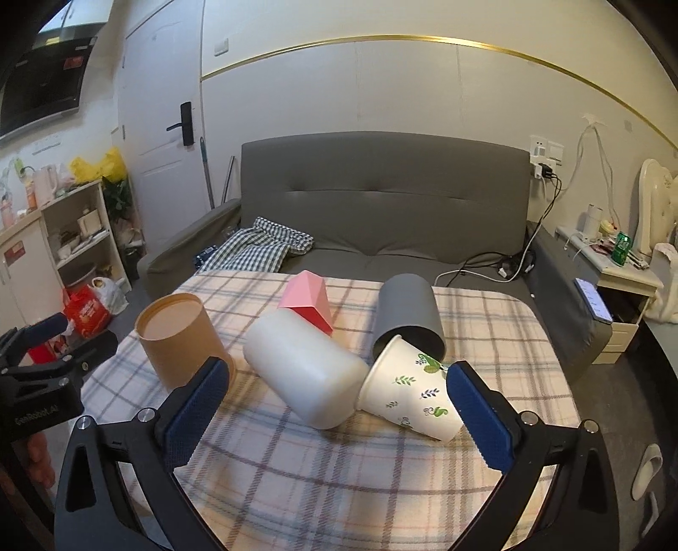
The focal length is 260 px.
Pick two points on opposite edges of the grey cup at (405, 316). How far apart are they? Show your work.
Actual span ≈ 6.3 cm
Edges: (376, 316), (440, 317)
Span in pixels = √((440 − 376)² + (317 − 316)²) = 64 px
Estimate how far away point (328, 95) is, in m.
0.838
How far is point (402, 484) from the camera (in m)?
0.152
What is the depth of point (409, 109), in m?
0.791
